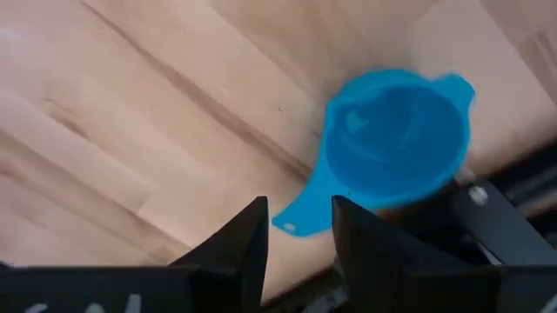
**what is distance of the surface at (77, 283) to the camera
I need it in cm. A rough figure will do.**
Roughly 3 centimetres.

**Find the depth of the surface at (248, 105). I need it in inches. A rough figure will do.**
Around 7 inches.

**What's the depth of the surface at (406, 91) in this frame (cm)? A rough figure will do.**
I'd estimate 16 centimetres.

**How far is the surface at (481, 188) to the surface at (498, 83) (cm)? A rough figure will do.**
Estimated: 6 centimetres.

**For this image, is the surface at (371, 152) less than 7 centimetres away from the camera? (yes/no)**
no

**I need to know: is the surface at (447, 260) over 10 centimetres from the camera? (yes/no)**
no

